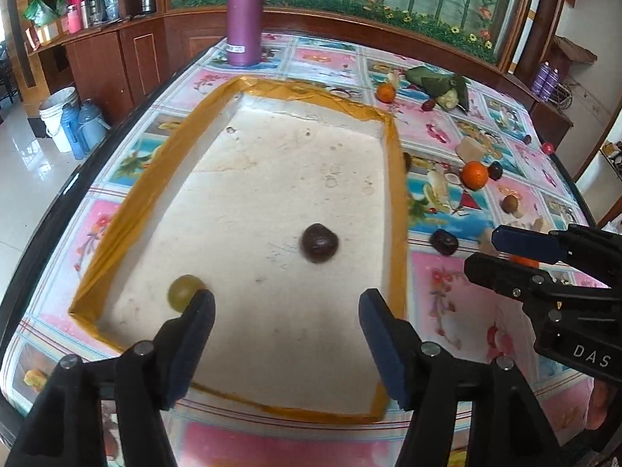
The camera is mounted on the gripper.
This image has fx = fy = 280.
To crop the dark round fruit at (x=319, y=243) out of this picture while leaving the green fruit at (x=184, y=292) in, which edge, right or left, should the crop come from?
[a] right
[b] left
[a] right
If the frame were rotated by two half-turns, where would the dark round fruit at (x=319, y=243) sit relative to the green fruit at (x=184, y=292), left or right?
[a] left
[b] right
[b] right
